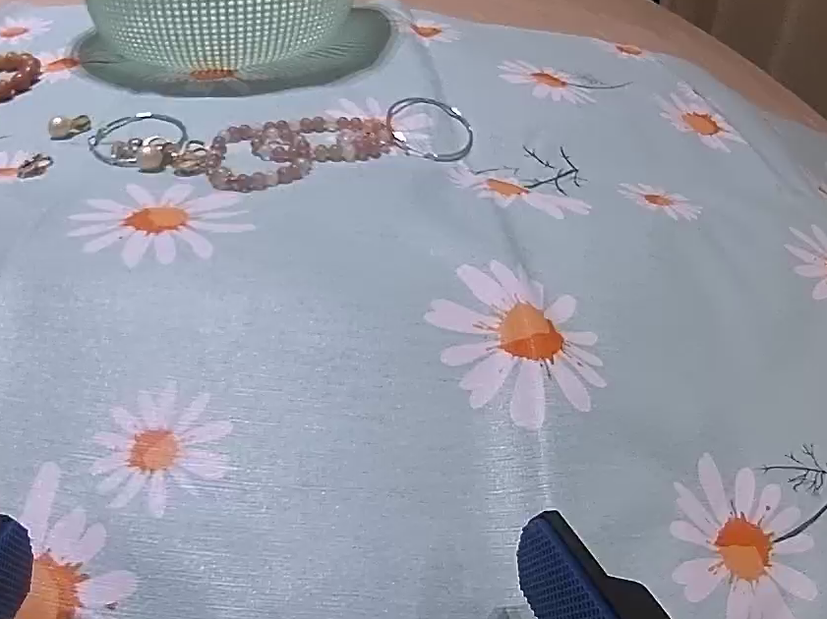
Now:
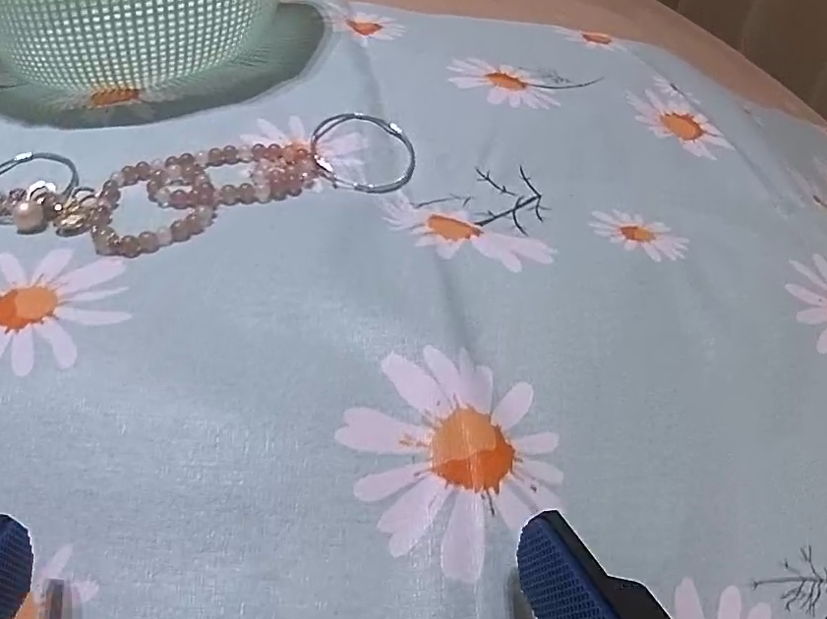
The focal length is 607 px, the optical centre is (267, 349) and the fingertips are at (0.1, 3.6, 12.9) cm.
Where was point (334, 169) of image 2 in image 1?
[406, 140]
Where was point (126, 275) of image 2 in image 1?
[243, 203]
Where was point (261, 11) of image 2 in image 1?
[337, 11]
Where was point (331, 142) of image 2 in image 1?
[403, 120]
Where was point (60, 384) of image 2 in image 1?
[200, 270]
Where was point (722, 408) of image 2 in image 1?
[731, 332]
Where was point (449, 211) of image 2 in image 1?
[503, 177]
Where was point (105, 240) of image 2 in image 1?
[222, 178]
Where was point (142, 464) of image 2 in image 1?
[270, 331]
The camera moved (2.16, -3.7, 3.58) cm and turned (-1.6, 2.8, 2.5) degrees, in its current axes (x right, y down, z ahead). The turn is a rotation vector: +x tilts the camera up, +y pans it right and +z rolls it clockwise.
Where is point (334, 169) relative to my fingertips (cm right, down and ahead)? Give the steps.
In image 1: (406, 140)
Lens distortion: too large to triangulate
Depth ≈ 23.1 cm
Right of the camera ≈ 2.7 cm
Down from the camera ≈ -7.1 cm
Offset = (right, down, depth) - fingertips = (2.7, -7.1, 23.1) - (0.1, 3.6, 12.9) = (2.6, -10.7, 10.2) cm
If I closed now, would that point be between the fingertips? no
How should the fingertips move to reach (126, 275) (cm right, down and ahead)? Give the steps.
In image 1: (243, 203)
Lens distortion: small
Corrected for the turn = (243, 203) rotated by (1.6, -2.8, -2.5) degrees = (206, 186)
Parallax in y = 186 - 275 = -89 px
Pixels from centre = 186 - 349 = -163 px
Depth = (focal length · move down - pixels from centre · move ahead) / parallax = (607 · (-3.7) - (-163) · 3.58) / (-89) = (-2245.9 - (-583.54)) / (-89) = -1662.36 / (-89) = 18.7 cm
Right of the camera ≈ -4.5 cm
Down from the camera ≈ -2.4 cm
Offset = (right, down, depth) - fingertips = (-4.5, -2.4, 18.7) - (0.1, 3.6, 12.9) = (-4.6, -6.0, 5.8) cm
If I closed now, would that point be between the fingertips? no
